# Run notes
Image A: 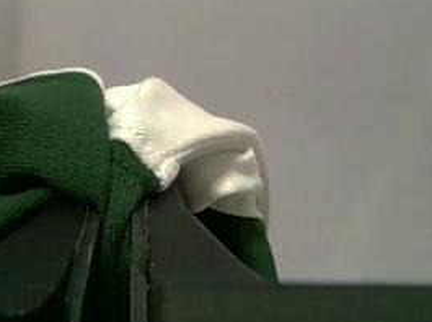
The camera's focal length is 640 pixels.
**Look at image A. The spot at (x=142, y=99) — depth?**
Somewhere near 130 millimeters.

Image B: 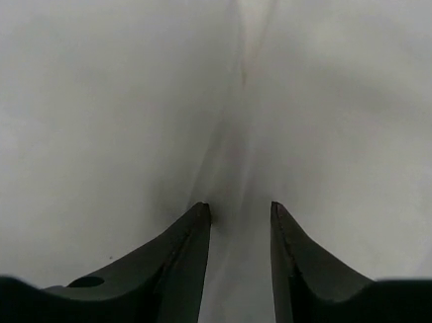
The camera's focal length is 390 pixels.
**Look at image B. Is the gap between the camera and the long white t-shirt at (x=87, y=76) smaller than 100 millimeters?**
No

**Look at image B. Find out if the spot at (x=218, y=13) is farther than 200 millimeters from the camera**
No

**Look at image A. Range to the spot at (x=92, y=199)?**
About 101 millimeters from the camera.

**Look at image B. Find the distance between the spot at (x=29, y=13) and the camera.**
Close to 137 millimeters.

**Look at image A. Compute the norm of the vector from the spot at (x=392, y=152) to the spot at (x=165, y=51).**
Just about 125 millimeters.

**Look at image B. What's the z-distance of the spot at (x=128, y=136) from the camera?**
Around 149 millimeters.

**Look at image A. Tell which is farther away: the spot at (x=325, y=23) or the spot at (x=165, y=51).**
I think the spot at (x=165, y=51).

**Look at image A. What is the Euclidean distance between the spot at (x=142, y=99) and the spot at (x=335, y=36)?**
approx 152 millimeters

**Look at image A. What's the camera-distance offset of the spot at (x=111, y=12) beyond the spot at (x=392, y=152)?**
Roughly 72 millimeters farther from the camera.

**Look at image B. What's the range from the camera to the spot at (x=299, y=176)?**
Roughly 148 millimeters from the viewpoint.

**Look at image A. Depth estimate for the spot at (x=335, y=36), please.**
263 millimeters from the camera.

